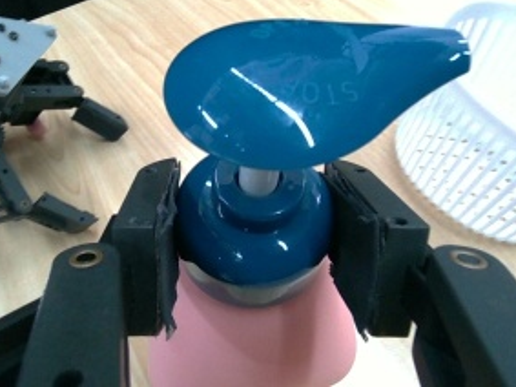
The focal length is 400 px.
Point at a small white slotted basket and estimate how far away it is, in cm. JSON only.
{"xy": [500, 137], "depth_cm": 19.8}
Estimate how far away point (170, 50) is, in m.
0.399
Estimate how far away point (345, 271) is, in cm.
8.7
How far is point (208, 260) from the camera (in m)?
0.082
